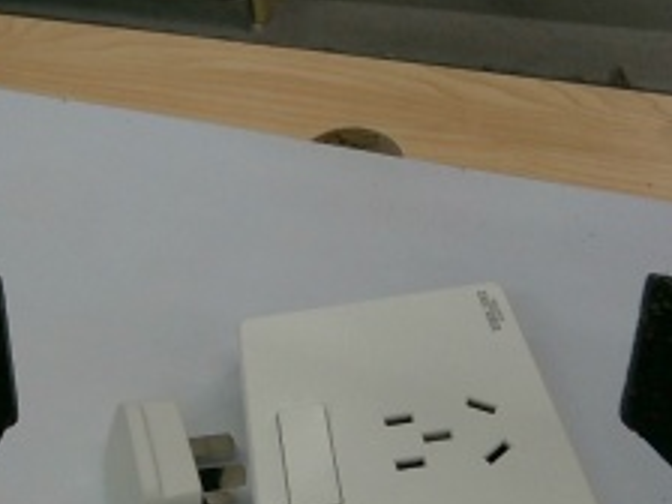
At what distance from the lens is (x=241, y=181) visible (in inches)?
11.11

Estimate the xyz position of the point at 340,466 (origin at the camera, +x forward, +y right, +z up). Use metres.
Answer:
(0.175, 0.001, -0.057)

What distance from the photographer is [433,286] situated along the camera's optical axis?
9.64 inches

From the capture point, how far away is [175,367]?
22.3cm

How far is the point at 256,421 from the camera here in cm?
18.4

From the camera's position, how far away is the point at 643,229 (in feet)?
0.86

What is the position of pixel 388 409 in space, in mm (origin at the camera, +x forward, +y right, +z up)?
(186, 14, -44)

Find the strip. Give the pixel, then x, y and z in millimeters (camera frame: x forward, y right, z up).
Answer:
[433, 466], at (176, 25, -57)

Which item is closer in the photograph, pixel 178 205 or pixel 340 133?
pixel 178 205

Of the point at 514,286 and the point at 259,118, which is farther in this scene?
the point at 259,118

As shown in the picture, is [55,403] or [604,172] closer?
[55,403]

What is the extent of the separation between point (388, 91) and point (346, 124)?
0.116 ft

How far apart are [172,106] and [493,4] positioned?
1.40 meters

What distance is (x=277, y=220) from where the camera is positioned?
0.877 ft

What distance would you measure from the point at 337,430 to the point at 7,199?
191 mm

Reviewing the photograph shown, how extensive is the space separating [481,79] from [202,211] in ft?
0.58

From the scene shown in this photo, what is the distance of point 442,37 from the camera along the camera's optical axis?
1.50m

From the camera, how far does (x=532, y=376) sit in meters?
0.19

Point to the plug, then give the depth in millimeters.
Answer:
(160, 481), 162 millimeters
